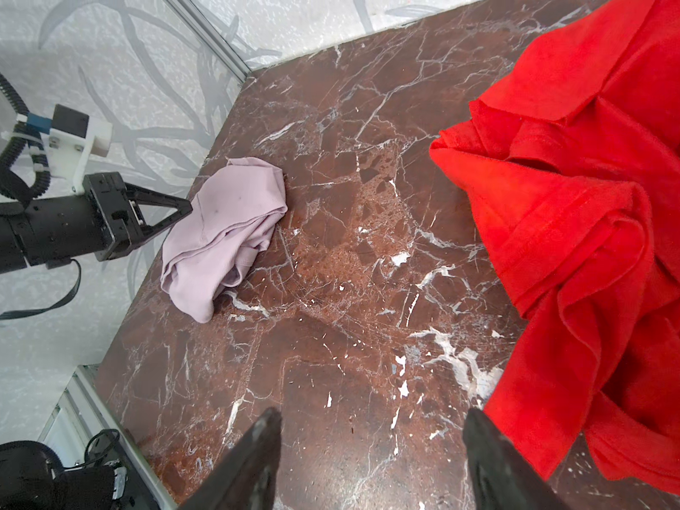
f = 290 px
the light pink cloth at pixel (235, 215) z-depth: 42.5 cm
